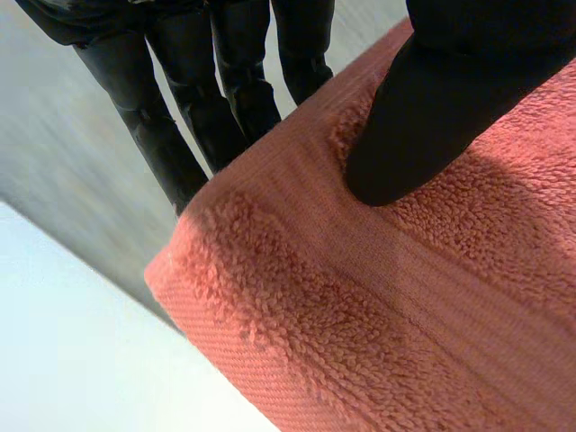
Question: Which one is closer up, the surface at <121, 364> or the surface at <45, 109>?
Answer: surface at <121, 364>

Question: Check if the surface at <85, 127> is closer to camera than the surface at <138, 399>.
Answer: No.

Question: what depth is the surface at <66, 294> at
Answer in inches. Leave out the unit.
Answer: 17.9

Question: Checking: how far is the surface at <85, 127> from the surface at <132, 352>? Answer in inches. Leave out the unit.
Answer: 13.1

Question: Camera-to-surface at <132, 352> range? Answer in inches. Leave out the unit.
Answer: 17.8

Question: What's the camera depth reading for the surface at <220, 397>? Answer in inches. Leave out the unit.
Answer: 19.9

